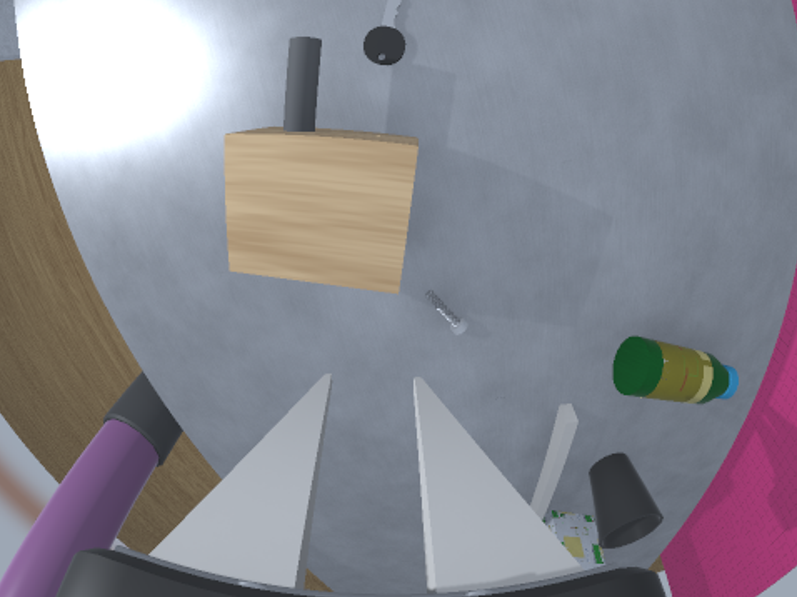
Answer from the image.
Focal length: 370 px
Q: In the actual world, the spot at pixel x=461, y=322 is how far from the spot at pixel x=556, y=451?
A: 156 millimeters
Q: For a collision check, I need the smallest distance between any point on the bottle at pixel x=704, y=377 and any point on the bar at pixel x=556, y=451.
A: 41 millimeters
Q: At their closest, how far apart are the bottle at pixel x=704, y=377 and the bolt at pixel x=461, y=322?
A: 126 millimeters
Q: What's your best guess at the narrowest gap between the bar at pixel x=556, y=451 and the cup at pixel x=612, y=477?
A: 42 millimeters
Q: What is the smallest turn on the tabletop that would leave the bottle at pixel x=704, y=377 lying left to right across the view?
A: 12°
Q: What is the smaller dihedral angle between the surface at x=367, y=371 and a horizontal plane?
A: 0°
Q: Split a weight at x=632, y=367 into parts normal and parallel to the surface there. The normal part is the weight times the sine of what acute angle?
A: 0°
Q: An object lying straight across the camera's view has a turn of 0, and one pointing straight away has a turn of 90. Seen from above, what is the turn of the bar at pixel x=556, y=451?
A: 84°
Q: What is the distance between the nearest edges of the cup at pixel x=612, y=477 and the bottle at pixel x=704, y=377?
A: 92 millimeters
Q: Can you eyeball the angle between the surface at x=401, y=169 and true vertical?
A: 90°
